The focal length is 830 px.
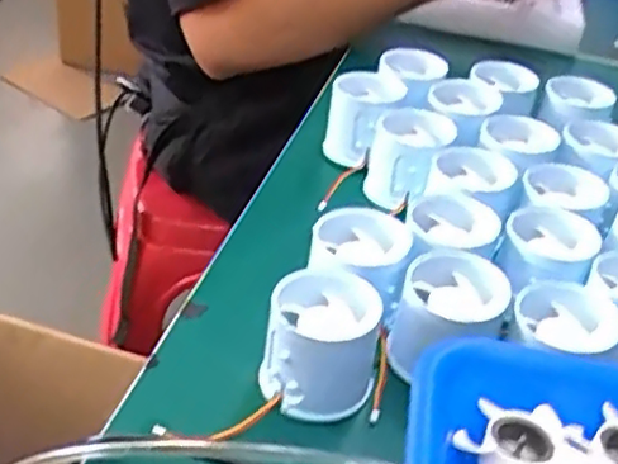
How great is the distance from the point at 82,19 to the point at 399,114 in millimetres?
2155

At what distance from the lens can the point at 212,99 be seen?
3.123ft

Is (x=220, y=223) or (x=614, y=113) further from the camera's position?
(x=220, y=223)

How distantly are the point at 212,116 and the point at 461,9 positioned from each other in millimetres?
307

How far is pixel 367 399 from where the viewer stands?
0.41m

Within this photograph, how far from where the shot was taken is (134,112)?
1149 mm

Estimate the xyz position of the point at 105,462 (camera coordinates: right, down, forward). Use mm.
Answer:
(-88, 100, 361)

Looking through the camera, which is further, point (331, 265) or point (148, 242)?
point (148, 242)

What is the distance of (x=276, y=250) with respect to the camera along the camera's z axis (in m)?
0.63

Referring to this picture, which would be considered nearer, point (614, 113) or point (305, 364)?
point (305, 364)

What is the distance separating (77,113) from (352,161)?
200.1 centimetres

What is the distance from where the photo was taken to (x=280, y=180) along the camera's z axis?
0.62 meters

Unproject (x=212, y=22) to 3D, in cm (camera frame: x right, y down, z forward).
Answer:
(-8.6, -18.6, 73.6)

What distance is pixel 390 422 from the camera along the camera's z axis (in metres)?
0.40

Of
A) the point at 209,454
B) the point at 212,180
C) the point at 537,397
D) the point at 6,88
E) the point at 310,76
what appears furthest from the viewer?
the point at 6,88

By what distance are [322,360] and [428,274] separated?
86 mm

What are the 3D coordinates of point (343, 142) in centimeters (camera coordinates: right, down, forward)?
(2.5, -6.5, 60.2)

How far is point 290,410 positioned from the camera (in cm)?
39.4

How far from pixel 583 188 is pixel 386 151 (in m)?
0.13

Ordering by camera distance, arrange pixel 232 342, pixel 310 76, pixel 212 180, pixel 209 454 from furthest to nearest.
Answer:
1. pixel 212 180
2. pixel 310 76
3. pixel 232 342
4. pixel 209 454

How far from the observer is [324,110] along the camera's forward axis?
0.60m

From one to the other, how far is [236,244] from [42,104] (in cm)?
205.2

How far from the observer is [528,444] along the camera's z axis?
288 mm
